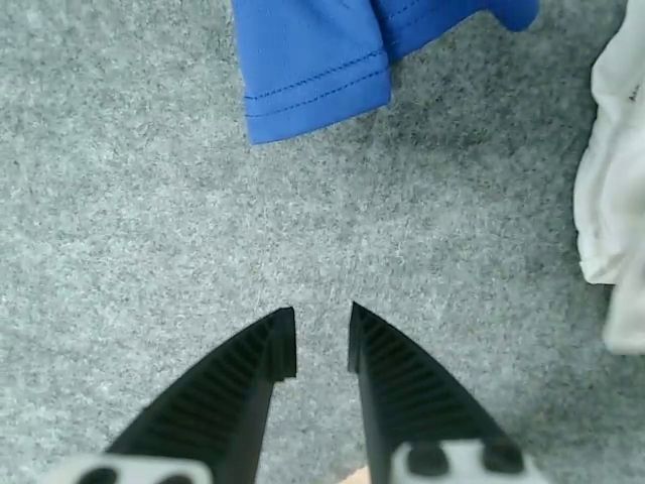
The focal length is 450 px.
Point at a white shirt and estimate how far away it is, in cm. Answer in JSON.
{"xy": [615, 202], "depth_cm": 17.6}
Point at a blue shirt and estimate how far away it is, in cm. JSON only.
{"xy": [313, 51], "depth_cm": 15.8}
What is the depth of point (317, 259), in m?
0.202
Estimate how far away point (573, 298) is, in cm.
20.7
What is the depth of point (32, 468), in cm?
24.2
